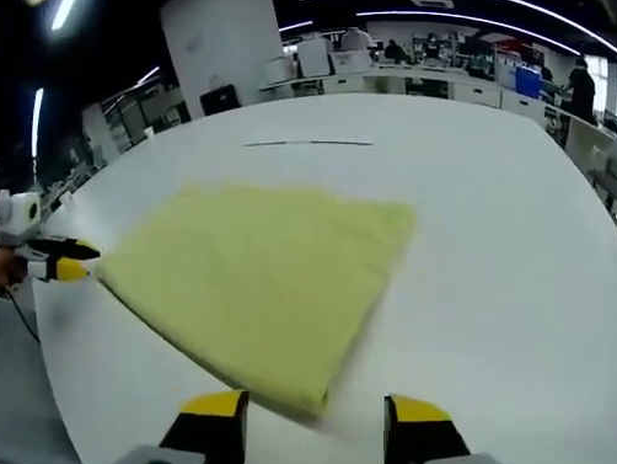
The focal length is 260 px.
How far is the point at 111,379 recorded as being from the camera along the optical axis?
15.9cm

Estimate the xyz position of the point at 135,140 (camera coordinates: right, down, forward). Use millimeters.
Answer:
(-3854, -2238, 4699)

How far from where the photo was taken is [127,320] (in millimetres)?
214

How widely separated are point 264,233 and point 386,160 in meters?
0.217

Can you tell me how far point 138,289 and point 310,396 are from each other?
0.746 feet

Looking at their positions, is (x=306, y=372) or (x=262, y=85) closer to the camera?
(x=306, y=372)

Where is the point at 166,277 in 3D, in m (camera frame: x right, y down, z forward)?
(-0.155, 0.044, 0.249)

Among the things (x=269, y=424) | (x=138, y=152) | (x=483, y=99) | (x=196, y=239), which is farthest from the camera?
(x=483, y=99)

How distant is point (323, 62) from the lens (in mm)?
2054

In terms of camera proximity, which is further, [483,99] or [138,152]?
[483,99]

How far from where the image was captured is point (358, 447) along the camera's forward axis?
10.5cm

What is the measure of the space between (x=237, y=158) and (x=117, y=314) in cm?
37.2

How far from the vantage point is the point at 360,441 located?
0.354 feet

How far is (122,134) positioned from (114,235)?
6005mm

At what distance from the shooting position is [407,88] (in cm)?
396.4

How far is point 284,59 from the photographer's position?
222.6 centimetres

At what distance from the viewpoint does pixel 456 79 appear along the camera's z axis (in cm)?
163.3

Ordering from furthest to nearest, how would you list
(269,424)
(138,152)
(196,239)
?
(138,152) > (196,239) > (269,424)

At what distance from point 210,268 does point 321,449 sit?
0.632ft

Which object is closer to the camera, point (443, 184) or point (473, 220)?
point (473, 220)

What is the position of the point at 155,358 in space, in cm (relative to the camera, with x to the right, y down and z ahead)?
(-13.2, 10.2, 17.3)

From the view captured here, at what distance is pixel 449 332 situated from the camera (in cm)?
15.0

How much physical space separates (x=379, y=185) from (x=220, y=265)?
207mm
